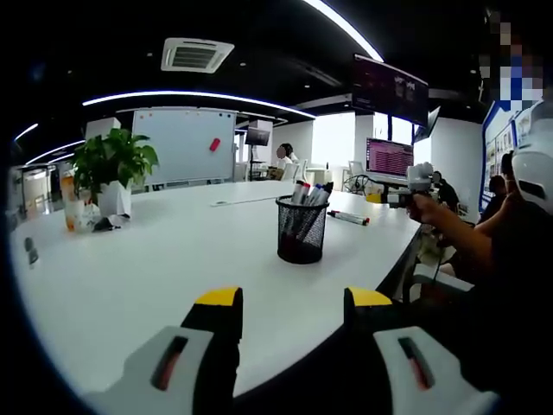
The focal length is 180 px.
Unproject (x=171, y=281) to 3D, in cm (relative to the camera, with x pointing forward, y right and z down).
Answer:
(21.4, -17.3, 10.5)

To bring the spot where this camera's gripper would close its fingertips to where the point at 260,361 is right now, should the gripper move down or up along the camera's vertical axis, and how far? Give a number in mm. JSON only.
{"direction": "down", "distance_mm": 87}

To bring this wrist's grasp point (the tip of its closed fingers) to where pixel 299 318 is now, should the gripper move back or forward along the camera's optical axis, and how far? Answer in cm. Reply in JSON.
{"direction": "forward", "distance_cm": 5.6}

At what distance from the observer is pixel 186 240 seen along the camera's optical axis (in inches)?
13.56

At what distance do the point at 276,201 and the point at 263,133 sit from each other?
376.8cm

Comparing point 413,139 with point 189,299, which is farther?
point 413,139

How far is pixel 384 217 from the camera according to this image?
0.574m

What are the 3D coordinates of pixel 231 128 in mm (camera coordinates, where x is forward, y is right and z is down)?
(1407, -495, -700)

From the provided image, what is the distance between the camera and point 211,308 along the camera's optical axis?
82 mm

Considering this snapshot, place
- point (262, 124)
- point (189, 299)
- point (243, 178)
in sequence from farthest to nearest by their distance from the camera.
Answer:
1. point (262, 124)
2. point (243, 178)
3. point (189, 299)

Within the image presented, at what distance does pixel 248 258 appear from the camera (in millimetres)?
305

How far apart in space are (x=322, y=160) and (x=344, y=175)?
1005 millimetres

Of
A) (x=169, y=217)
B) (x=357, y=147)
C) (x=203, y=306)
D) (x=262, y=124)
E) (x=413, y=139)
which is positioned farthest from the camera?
(x=262, y=124)

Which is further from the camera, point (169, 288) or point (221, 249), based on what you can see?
point (221, 249)

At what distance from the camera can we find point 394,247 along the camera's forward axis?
348 millimetres

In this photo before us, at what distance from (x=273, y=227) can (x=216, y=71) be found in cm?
376.4

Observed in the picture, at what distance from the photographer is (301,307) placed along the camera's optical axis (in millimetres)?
198

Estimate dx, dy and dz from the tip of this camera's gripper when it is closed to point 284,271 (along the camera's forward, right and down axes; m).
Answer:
(0.150, -0.004, 0.045)

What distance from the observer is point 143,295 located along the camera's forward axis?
16.9cm

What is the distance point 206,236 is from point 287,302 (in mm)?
253

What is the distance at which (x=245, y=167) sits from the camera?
2.871 m

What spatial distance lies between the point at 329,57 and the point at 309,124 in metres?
3.267

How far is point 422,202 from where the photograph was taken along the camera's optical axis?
362 millimetres

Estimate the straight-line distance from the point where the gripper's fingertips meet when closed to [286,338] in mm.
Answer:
84

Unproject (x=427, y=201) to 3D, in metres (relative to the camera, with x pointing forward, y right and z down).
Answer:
(0.356, 0.342, -0.020)

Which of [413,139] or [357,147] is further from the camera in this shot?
[357,147]

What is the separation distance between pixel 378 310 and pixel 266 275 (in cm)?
20.3
